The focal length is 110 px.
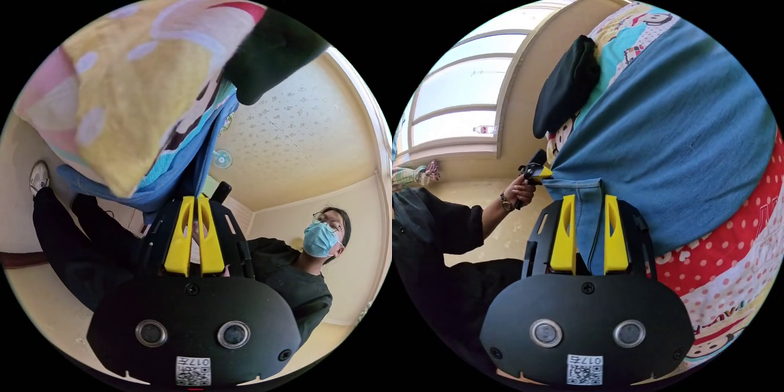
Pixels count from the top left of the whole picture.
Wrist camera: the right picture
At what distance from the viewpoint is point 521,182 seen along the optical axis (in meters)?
0.318

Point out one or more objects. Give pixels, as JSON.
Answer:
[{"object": "cartoon-print bedsheet", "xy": [739, 252]}, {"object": "window", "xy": [452, 109]}]
